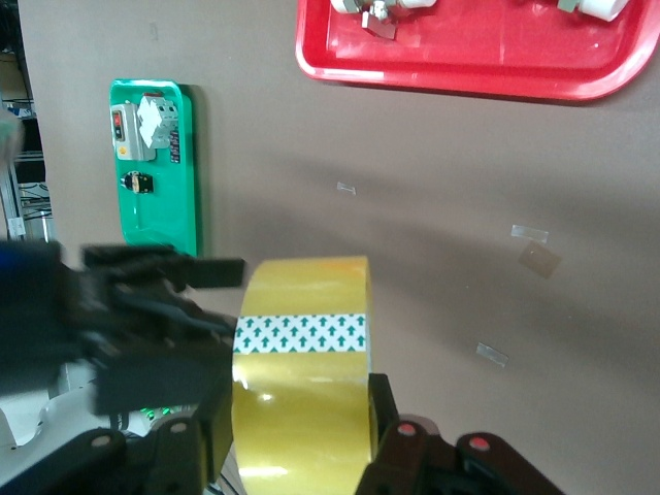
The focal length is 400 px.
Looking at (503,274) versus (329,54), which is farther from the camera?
(329,54)

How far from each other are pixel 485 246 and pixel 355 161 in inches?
6.89

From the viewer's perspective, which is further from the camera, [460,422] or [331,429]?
[460,422]

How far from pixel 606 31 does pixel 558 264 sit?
0.183m

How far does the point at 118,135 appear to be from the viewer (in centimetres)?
71.9

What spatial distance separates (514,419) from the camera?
0.404 m

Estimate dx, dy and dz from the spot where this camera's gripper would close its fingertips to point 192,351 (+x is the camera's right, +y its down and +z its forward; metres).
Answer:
(-0.067, -0.003, 0.057)

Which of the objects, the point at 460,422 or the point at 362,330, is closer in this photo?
the point at 362,330

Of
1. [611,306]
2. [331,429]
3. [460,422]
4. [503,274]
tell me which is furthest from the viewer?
[460,422]

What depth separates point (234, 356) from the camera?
14.9 centimetres

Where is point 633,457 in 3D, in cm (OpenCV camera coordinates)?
(25.9, 17.9, 34.2)

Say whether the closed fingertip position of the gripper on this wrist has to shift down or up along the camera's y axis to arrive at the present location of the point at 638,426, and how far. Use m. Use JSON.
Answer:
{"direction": "down", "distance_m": 0.090}

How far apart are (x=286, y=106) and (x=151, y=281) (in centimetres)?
32.7

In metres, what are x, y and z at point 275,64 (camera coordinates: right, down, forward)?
(-0.073, -0.238, 0.511)

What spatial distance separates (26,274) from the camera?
0.222 metres

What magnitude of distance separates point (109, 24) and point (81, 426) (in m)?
0.729

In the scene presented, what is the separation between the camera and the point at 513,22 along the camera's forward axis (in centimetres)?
32.7

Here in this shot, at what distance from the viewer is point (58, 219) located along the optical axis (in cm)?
120.9

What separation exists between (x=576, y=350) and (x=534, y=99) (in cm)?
22.2

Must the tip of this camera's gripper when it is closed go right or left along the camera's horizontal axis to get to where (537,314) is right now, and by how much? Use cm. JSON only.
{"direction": "right", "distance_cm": 20.1}

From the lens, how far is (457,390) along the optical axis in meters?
0.439

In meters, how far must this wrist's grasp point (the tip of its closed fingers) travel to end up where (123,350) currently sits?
0.112

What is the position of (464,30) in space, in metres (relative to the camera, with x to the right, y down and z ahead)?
(0.118, -0.195, 0.353)

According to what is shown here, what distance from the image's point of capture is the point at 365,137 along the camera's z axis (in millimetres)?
447

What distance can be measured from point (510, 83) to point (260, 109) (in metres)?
0.336

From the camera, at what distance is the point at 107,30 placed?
77.4 centimetres

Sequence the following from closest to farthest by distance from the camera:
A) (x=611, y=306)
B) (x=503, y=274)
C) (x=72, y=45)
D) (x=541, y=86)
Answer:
(x=541, y=86)
(x=611, y=306)
(x=503, y=274)
(x=72, y=45)
